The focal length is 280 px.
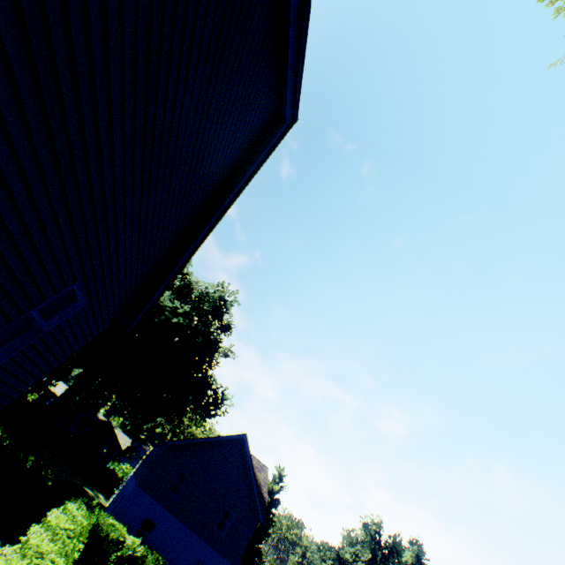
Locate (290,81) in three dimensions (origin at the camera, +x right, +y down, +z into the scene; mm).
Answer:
(135, -3610, 5078)

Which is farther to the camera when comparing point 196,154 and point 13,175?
point 196,154

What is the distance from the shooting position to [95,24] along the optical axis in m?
2.38

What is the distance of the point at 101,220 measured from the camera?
4238mm

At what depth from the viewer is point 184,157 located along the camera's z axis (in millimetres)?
4828

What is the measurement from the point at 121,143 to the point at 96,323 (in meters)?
4.89

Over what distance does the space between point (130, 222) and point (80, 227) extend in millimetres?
981

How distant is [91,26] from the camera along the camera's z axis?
7.77 ft

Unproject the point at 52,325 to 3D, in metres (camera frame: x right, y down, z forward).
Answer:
(-4.22, 0.79, 5.18)

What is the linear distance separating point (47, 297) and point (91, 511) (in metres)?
15.2

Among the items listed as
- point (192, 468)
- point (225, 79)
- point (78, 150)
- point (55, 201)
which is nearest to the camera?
point (78, 150)

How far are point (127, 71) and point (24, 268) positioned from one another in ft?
9.07

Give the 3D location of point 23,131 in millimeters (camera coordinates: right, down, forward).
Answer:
(-2300, -1344, 2508)

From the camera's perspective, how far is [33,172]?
2.85 m

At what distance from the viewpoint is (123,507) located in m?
21.0

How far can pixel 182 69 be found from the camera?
346cm

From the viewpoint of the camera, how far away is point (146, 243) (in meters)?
5.91

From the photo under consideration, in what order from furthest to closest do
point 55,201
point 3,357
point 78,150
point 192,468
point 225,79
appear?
point 192,468 > point 3,357 > point 225,79 > point 55,201 > point 78,150

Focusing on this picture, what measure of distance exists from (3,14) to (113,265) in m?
4.09

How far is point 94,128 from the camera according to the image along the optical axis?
3062 millimetres

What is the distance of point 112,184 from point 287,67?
3.38 m

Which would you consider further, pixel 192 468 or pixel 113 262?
pixel 192 468

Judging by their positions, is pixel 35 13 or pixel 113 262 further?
pixel 113 262
